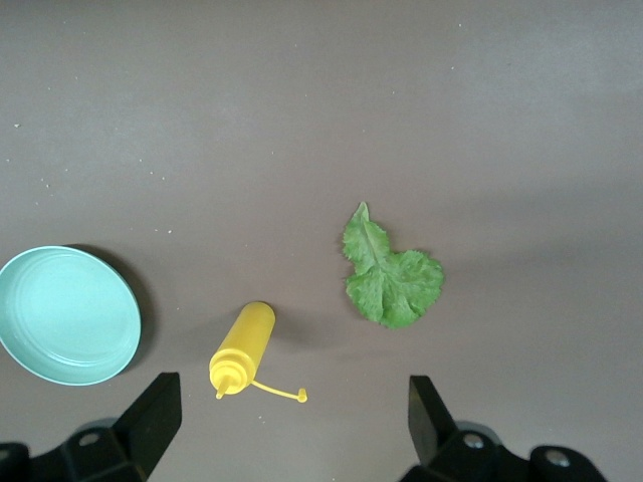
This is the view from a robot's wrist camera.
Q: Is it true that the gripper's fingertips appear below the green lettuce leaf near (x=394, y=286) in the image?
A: Yes.
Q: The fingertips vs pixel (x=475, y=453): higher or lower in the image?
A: Higher.
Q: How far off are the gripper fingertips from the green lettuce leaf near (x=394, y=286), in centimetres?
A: 35.4
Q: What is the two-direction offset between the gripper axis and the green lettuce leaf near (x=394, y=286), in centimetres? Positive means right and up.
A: (10.5, -3.7)
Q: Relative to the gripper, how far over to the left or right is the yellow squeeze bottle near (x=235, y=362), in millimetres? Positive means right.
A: -75
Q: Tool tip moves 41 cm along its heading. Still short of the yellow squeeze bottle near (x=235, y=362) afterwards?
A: No.
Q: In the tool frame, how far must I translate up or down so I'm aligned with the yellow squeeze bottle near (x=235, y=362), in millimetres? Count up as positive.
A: -83
